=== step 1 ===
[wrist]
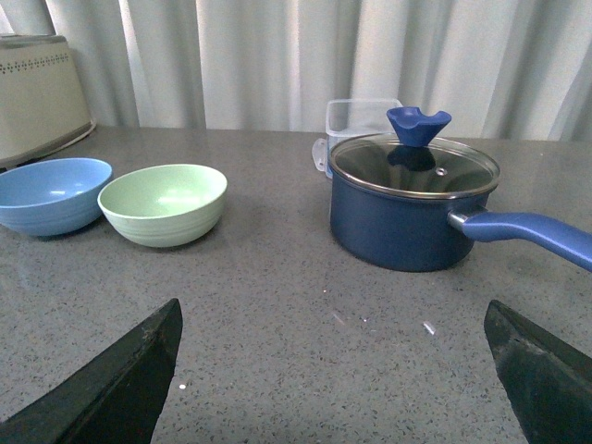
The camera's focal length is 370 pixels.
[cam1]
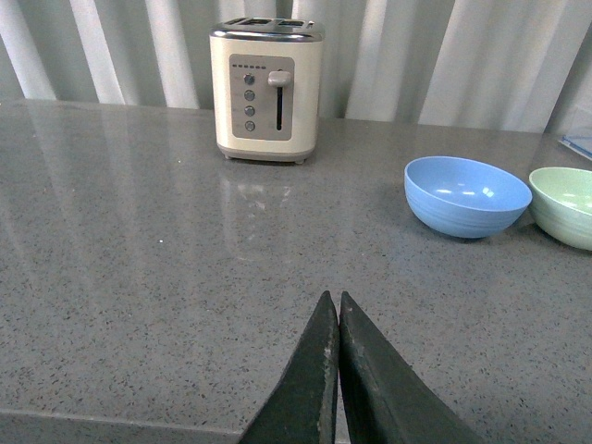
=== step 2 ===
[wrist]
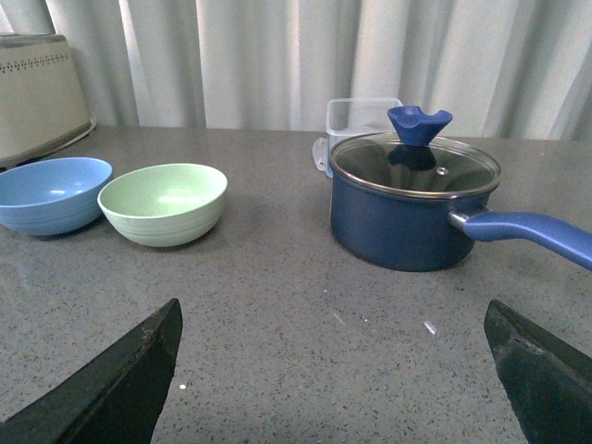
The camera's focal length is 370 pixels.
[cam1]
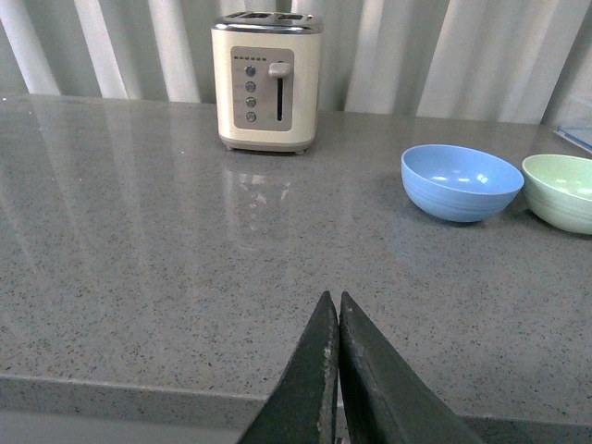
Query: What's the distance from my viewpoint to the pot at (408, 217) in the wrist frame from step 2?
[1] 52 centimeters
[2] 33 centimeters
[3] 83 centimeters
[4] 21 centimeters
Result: 2
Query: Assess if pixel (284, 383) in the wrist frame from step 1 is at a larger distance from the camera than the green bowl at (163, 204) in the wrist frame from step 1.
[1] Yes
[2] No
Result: 2
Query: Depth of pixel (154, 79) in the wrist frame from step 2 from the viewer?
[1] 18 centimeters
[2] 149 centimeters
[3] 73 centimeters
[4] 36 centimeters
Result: 3
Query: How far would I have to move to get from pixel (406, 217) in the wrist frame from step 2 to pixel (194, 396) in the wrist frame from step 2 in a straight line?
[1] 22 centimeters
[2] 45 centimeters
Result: 1
